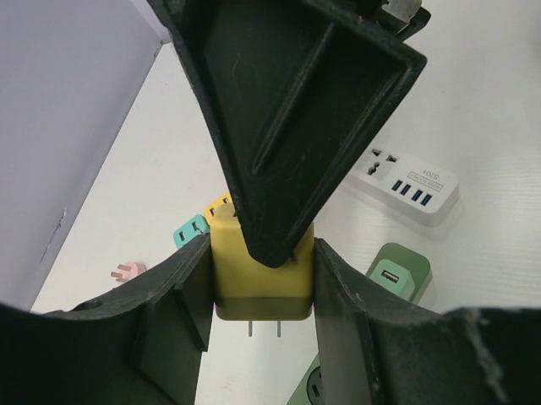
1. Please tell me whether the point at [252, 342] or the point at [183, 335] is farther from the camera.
point at [252, 342]
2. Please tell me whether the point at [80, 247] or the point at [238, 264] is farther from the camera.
point at [80, 247]
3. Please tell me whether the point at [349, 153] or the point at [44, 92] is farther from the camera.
point at [44, 92]
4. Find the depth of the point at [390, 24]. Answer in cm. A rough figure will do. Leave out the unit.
9
